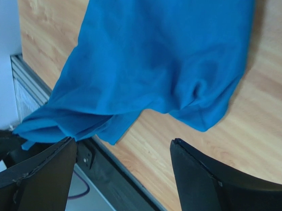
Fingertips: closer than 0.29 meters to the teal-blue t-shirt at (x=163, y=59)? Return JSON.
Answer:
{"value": true}
